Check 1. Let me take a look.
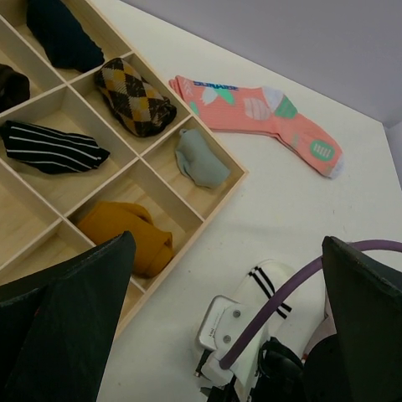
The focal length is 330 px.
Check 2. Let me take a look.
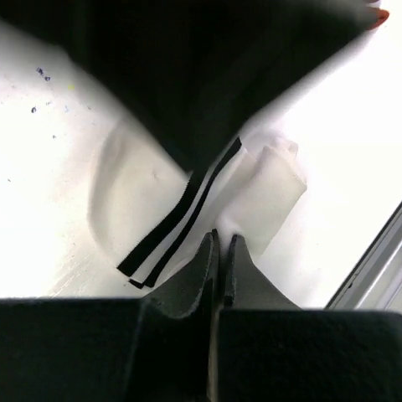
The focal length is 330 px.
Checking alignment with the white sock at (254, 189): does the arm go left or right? right
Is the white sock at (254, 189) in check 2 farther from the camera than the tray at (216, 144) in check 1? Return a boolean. false
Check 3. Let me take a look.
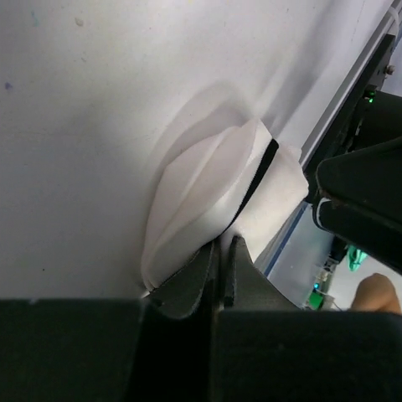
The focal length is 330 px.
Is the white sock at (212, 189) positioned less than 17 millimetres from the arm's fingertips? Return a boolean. false
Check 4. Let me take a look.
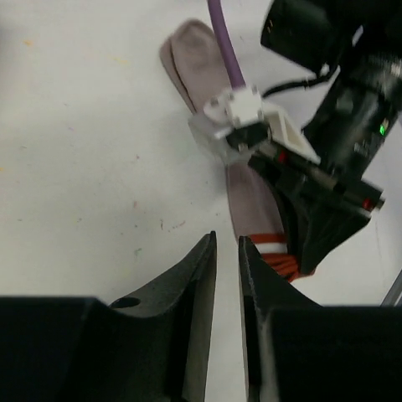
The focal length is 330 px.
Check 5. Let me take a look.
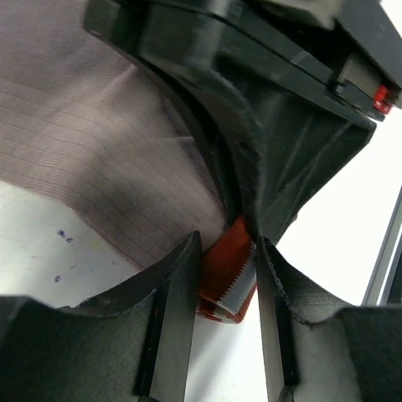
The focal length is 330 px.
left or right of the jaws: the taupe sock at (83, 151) left
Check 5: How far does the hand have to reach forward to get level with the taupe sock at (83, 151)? 21 millimetres
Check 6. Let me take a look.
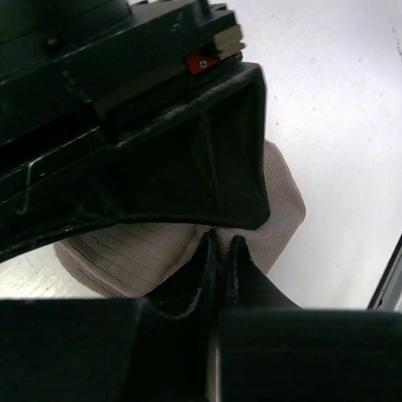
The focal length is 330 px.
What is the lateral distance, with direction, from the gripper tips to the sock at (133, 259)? left 44 millimetres
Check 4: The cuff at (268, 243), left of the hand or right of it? right
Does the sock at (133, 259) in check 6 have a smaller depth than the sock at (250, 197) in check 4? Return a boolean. true
